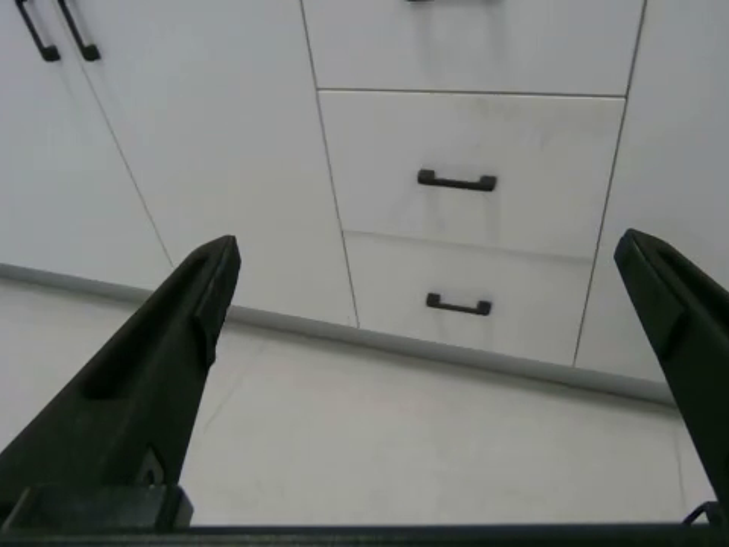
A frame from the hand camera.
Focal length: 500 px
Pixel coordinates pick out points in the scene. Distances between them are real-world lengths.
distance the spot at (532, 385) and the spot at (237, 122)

643 mm.

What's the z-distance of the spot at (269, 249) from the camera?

853 mm.

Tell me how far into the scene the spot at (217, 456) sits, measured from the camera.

841 mm.

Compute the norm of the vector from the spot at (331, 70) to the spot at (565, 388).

634 mm.

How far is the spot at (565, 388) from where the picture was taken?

835 mm.

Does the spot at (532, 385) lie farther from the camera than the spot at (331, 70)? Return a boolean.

True

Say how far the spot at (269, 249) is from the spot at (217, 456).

357 mm.

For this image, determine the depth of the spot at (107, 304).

1188 mm.

